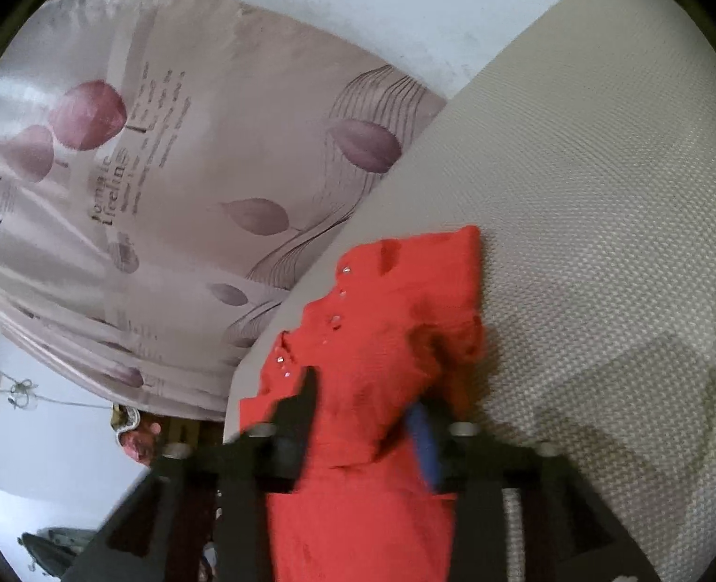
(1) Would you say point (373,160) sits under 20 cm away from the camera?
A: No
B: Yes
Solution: A: No
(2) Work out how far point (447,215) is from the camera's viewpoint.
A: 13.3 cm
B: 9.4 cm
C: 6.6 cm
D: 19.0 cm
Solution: D: 19.0 cm
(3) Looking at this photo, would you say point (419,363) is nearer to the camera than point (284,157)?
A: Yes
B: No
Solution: A: Yes
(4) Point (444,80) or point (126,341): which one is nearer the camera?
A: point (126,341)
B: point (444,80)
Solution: B: point (444,80)
